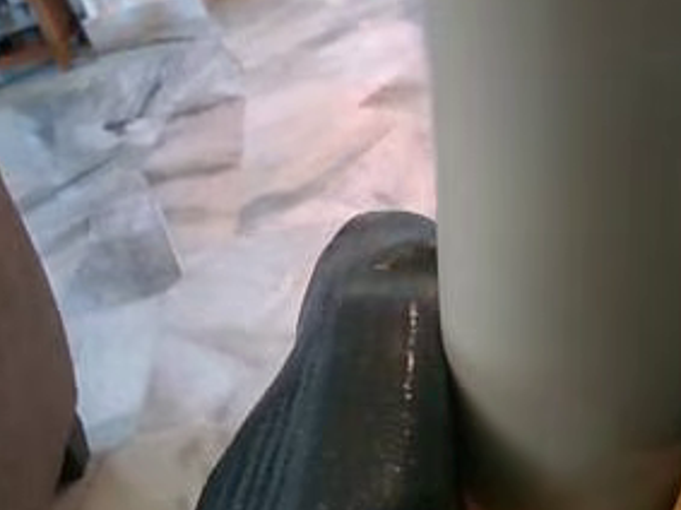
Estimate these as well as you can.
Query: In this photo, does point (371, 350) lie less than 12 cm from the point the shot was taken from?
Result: yes
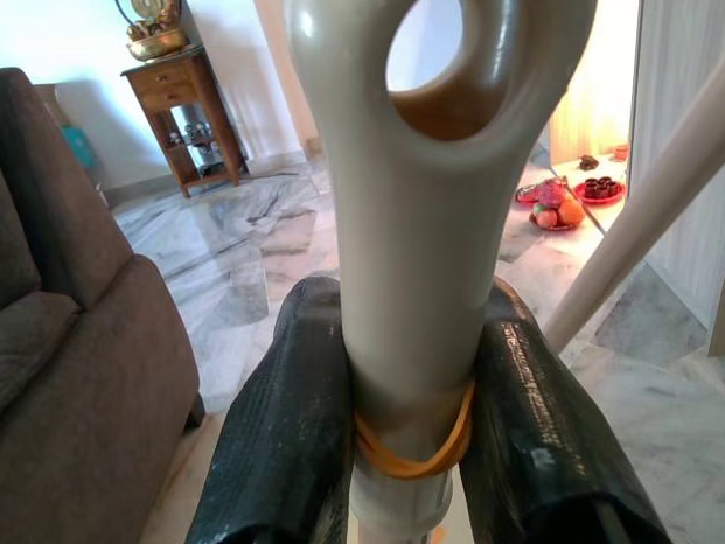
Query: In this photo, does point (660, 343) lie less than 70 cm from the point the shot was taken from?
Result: no
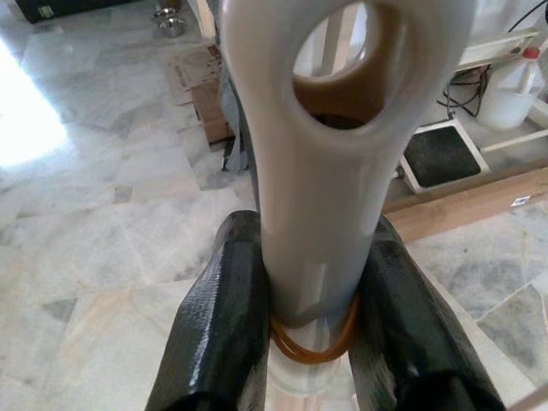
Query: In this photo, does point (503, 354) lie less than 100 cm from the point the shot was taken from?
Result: yes
